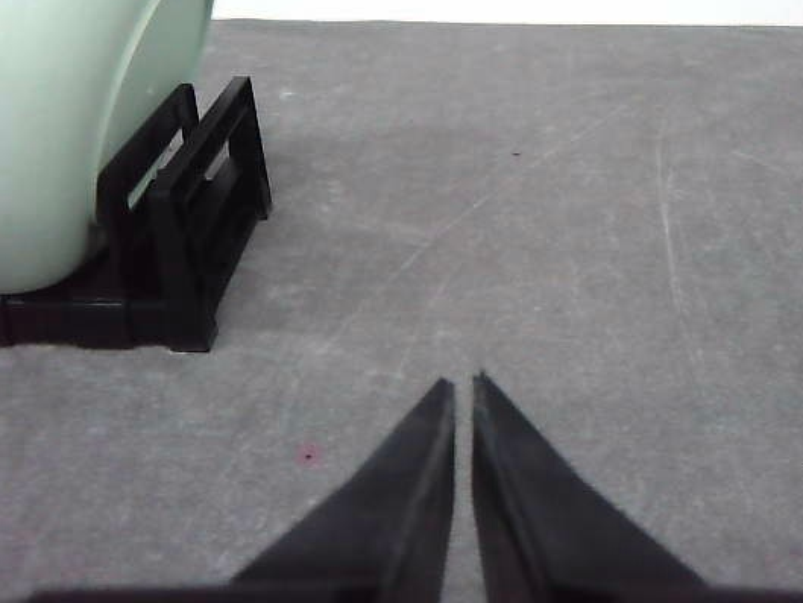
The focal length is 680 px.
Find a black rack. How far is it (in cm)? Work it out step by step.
Pixel: (151, 290)
Opposite edges: (97, 202), (216, 330)
Apparent size = √((216 − 97)² + (330 − 202)²) = 175 px
Real size ≈ 7.3 cm
Distance = focal length × real size / apparent size = 680 × 7.3 / 175 = 28.4 cm
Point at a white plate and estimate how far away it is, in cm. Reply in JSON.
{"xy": [96, 18], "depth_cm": 21.4}
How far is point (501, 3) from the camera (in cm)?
68.2
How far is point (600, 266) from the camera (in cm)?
35.0
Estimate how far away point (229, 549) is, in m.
0.218
